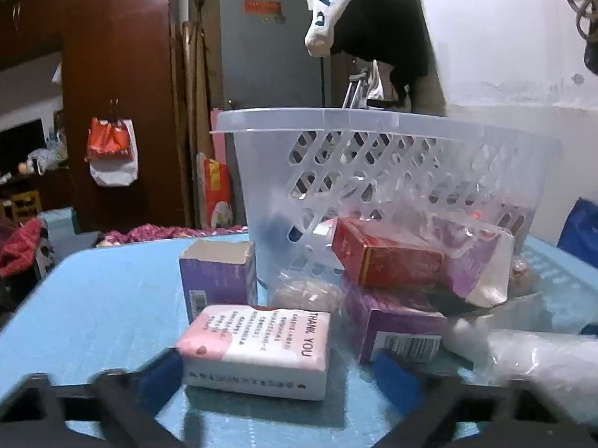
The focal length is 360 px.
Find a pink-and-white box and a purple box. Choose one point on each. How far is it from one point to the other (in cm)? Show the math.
Pink-and-white box: pixel (258, 347), depth ≈ 14.1 cm
Purple box: pixel (216, 275), depth ≈ 19.9 cm
Gap in the image plane ≈ 3.9 cm
Depth gap = 19.9 − 14.1 = 5.8 cm
Distance = √(gap in the image plane² + depth gap²) = √(3.9² + 5.8²) = 7.0 cm
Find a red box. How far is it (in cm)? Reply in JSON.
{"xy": [387, 259], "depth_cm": 17.9}
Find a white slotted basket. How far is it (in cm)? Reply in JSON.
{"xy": [373, 158], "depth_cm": 22.1}
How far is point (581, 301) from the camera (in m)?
0.227
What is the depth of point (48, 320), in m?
0.230
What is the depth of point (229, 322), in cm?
15.8
